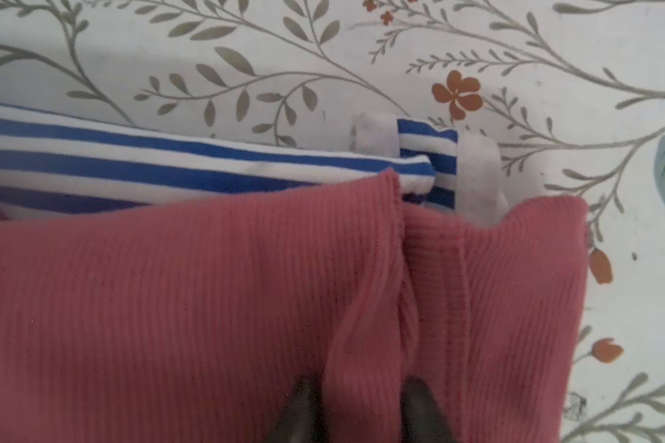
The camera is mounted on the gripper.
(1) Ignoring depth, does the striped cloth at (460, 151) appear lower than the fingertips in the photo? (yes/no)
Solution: no
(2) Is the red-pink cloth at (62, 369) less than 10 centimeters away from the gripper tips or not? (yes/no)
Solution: yes
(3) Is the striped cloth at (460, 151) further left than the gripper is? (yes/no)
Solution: no
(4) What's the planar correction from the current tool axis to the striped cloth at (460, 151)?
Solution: right 3.0 centimeters; up 3.8 centimeters
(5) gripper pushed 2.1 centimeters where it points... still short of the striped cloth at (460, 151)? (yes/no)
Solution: yes
